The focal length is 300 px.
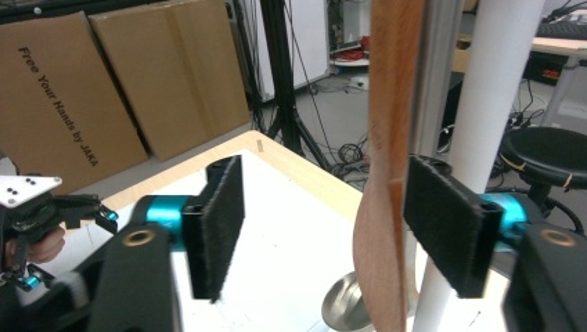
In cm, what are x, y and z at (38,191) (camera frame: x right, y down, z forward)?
(-32.0, 3.3, 37.3)

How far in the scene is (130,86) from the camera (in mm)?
1758

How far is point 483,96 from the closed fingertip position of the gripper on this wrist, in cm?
7.3

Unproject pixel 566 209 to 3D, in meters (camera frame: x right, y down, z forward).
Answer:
(1.029, 0.168, 1.126)

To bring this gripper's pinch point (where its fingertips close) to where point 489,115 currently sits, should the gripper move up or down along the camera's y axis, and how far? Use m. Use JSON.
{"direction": "up", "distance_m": 0.026}

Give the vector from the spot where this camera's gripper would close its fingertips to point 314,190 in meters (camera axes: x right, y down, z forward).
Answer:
(0.036, 0.047, 0.530)

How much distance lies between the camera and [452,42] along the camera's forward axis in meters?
0.145

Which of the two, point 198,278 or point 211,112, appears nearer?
point 198,278

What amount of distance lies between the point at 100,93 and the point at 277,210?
5.506ft

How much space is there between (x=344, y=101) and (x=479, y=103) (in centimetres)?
249.0

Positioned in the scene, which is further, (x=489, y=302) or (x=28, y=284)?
(x=489, y=302)

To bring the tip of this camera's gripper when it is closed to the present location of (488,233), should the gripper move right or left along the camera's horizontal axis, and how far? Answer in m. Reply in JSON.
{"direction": "right", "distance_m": 0.035}

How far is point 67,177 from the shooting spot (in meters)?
1.796

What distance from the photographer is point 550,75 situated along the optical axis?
2.298 metres

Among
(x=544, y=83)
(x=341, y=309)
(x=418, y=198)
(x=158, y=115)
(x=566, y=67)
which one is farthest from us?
(x=544, y=83)

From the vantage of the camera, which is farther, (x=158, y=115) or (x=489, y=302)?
(x=158, y=115)

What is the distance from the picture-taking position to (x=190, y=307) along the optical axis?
1.443 ft

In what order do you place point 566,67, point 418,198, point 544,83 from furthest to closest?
1. point 544,83
2. point 566,67
3. point 418,198

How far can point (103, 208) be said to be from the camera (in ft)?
1.492

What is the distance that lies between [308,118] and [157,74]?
1.105 m

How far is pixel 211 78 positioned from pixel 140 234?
2.137 m

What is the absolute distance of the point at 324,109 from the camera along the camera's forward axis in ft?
8.043

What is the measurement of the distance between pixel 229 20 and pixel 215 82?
43.2 centimetres

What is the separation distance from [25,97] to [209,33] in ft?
3.437

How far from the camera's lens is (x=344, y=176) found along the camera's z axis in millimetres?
1716

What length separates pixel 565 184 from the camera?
0.848 metres

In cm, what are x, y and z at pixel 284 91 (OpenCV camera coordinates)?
(-5.0, -38.7, 158.9)
